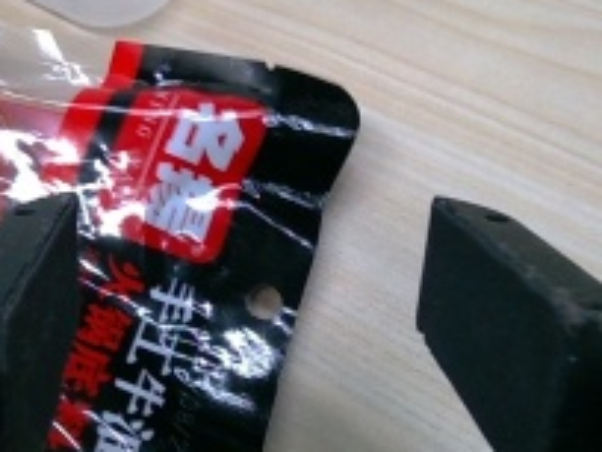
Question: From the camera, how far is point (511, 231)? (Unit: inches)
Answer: 3.6 inches

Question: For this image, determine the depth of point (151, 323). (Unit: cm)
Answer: 14.1 centimetres

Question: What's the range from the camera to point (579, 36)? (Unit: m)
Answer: 0.201 metres

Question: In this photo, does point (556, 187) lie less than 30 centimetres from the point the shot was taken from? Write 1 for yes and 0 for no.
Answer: 1

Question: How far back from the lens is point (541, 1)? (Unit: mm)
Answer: 206 millimetres

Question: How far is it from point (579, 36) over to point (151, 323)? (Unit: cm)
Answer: 15.0 centimetres

